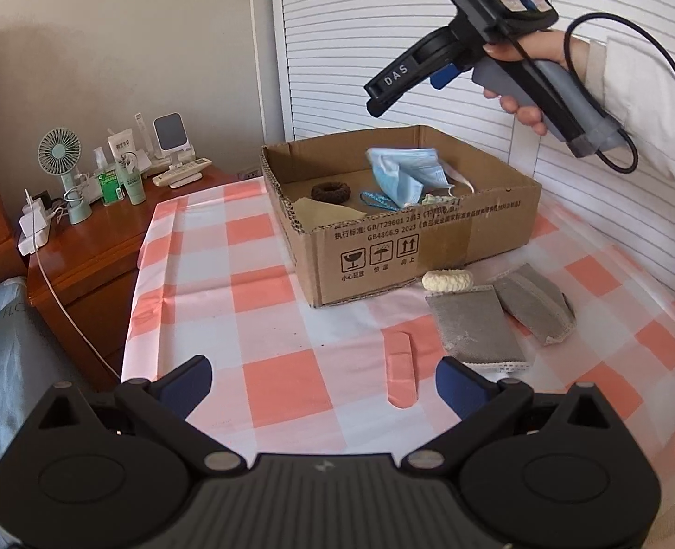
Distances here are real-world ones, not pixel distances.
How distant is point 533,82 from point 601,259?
243 mm

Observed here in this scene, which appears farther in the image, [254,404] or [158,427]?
[254,404]

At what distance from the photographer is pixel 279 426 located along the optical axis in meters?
0.204

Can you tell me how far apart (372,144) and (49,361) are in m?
0.619

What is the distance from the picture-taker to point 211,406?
0.702ft

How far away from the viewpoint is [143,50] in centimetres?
64.2

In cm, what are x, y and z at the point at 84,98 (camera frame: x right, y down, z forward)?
(-61.8, -43.7, 59.9)

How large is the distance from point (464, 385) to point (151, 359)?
0.234 metres

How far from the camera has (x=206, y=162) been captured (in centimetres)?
67.2

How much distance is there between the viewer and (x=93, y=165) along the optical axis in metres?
0.696

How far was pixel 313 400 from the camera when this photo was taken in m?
0.220

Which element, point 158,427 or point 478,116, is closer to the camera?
point 158,427

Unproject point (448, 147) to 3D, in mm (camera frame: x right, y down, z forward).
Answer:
(152, -171, 431)

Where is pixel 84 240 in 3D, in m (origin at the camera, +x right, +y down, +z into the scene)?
(-0.461, -0.063, 0.508)

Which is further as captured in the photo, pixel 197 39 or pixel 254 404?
pixel 197 39

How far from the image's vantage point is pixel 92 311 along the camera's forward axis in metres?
0.489

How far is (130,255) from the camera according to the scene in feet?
1.634

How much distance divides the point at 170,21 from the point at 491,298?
960 mm

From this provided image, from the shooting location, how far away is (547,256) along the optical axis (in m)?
0.325

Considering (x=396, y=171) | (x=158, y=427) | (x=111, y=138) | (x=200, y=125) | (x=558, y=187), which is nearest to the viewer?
(x=158, y=427)

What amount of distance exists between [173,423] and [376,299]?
236 millimetres

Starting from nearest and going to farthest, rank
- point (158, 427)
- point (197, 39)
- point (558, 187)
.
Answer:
point (158, 427) < point (558, 187) < point (197, 39)

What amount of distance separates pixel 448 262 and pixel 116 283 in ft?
1.696
